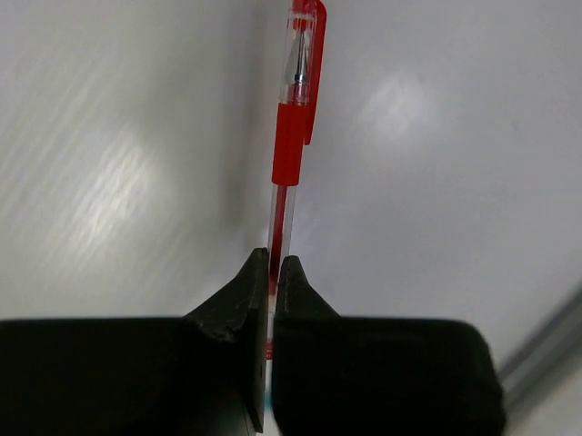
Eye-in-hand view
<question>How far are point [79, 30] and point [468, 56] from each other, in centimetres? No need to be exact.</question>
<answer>My estimate is 17 cm.</answer>
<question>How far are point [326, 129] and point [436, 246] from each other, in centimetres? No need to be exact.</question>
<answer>My estimate is 10 cm.</answer>
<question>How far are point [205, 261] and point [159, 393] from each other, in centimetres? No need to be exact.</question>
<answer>My estimate is 14 cm.</answer>
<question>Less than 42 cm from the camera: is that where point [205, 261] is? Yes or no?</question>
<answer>Yes</answer>
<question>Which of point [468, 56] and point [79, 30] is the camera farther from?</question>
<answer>It would be point [468, 56].</answer>
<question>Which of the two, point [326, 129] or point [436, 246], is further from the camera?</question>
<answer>Point [436, 246], I'd say.</answer>
